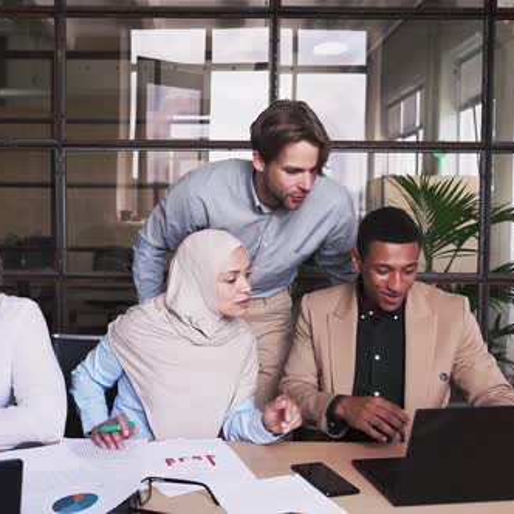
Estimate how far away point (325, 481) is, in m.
1.30
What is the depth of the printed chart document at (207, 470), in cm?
138.9
